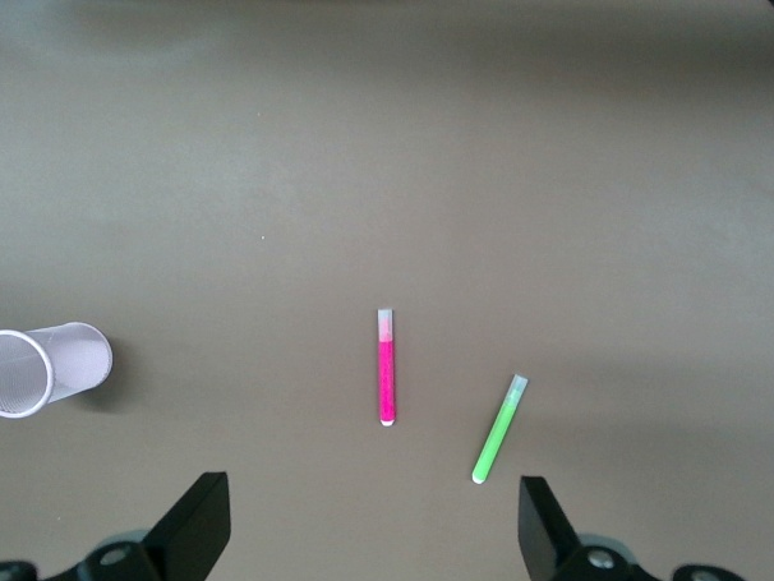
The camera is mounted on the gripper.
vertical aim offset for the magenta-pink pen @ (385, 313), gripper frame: up by 9 millimeters
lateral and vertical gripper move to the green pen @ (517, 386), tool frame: right by 132 millimeters, down by 71 millimeters
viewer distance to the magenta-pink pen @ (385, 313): 552 millimeters
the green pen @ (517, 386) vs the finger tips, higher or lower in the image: higher
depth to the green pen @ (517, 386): 549 millimeters
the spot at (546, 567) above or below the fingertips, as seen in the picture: below
